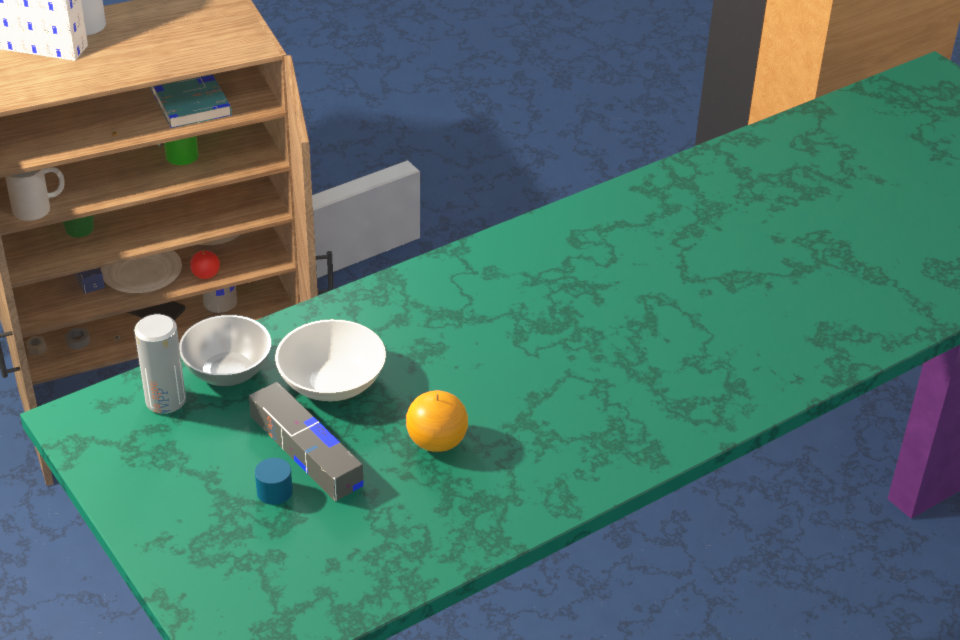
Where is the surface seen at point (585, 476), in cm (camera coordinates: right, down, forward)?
(13.5, 20.0, 209.2)

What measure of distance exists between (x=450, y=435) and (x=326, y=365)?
0.249m

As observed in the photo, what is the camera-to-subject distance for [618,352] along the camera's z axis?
7.469ft

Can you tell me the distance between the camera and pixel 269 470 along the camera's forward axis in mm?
2035

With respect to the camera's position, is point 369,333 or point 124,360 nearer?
point 369,333

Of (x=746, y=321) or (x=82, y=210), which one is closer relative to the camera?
(x=746, y=321)

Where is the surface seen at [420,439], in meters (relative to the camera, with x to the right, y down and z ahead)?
(-0.076, 0.152, 2.085)

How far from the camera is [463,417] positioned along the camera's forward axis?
82.35 inches

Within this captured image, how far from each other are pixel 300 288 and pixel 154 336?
1479 millimetres

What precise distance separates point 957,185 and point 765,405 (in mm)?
639

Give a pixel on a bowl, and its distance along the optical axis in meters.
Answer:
[330,359], 2.245 meters

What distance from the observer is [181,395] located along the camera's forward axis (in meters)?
2.158

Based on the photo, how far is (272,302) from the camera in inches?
144.68

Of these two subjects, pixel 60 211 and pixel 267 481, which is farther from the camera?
pixel 60 211

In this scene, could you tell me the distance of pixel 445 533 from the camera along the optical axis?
2.013 metres

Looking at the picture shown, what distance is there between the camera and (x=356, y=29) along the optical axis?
15.124 feet

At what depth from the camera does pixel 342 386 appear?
7.236 ft

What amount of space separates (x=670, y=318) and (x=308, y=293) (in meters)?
1.133
